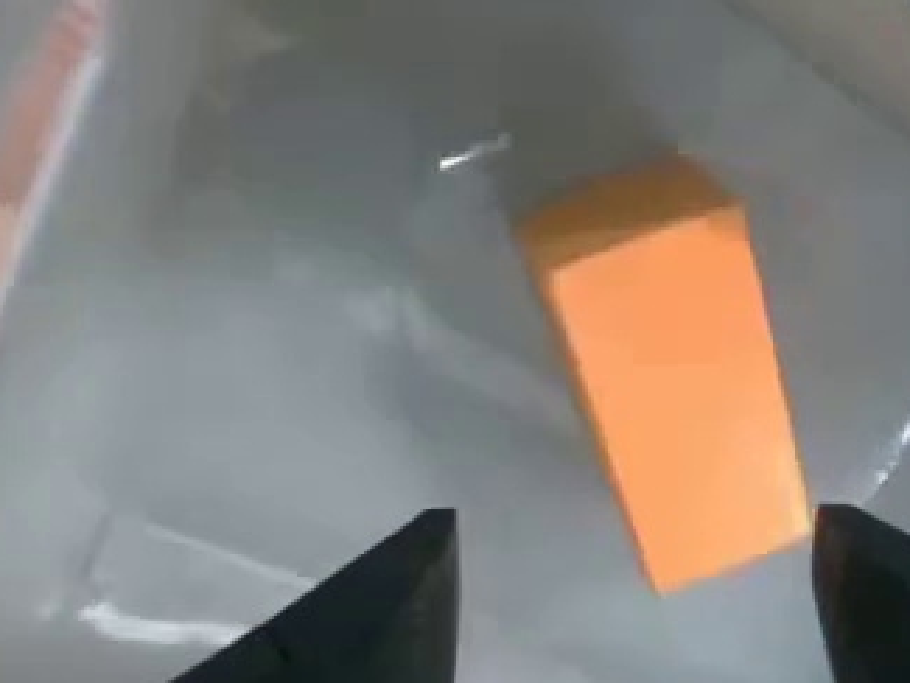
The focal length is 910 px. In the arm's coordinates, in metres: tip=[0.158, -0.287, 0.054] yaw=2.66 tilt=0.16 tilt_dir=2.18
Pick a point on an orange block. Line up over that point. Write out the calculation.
Orange block: pixel (639, 256)
Going straight down, the gripper lands at: (596, 426)
Gap right in the picture ≈ 0.006 m
Gap up in the picture ≈ 0.026 m
Picture right, in the arm's axes = (cos(yaw), sin(yaw)) = (cos(2.66), sin(2.66)) = (-0.886, 0.463)
Picture up, in the arm's axes = (-sin(yaw), cos(yaw)) = (-0.463, -0.886)
Move = gap right × picture right + gap up × picture up = 0.006 × (-0.886, 0.463) + 0.026 × (-0.463, -0.886) = (-0.017, -0.020) m
Target = tip + move = (0.158, -0.287) + (-0.017, -0.020) = (0.141, -0.307) m
Distance to move = √((-0.017)² + (-0.020)²) = 0.026 m
Already lined up (within 0.02 m)? 0.026 ≥ 0.02, so no
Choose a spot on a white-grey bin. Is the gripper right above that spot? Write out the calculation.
White-grey bin: pixel (390, 54)
Going straight down, the gripper lands at: (596, 426)
Gap right in the picture ≈ -0.028 m
Gap up in the picture ≈ 0.051 m
Picture right, in the arm's axes = (cos(yaw), sin(yaw)) = (cos(2.66), sin(2.66)) = (-0.886, 0.463)
Picture up, in the arm's axes = (-sin(yaw), cos(yaw)) = (-0.463, -0.886)
Move = gap right × picture right + gap up × picture up = -0.028 × (-0.886, 0.463) + 0.051 × (-0.463, -0.886) = (0.001, -0.058) m
Target = tip + move = (0.158, -0.287) + (0.001, -0.058) = (0.159, -0.345) m
Distance to move = √(0.001² + (-0.058)²) = 0.058 m
Lined up (within 0.02 m)? 0.058 ≥ 0.02, so no
